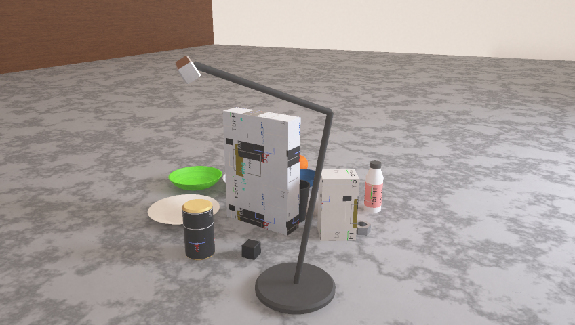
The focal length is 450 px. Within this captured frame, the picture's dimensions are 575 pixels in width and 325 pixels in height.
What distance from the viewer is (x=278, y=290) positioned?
34.00 inches

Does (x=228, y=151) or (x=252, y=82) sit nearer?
(x=252, y=82)

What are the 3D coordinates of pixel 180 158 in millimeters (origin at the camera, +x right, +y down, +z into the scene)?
(-390, -16, 1651)

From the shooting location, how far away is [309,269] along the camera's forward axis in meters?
0.93

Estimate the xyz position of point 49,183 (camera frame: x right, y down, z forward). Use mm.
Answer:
(-741, 67, 1408)

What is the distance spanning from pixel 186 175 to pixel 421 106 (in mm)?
1555

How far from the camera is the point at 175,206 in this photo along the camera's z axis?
4.083 feet

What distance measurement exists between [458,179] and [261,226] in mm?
712

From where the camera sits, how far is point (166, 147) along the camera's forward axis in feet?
5.79

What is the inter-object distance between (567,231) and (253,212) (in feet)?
2.59

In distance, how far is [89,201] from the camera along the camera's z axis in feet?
4.22

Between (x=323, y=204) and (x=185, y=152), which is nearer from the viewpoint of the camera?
(x=323, y=204)

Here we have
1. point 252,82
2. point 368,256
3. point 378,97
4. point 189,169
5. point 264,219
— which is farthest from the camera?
point 378,97

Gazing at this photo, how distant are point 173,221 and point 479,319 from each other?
2.425ft

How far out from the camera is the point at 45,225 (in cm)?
114.7

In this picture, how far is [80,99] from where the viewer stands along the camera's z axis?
8.671ft

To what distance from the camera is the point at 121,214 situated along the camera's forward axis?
3.967 ft
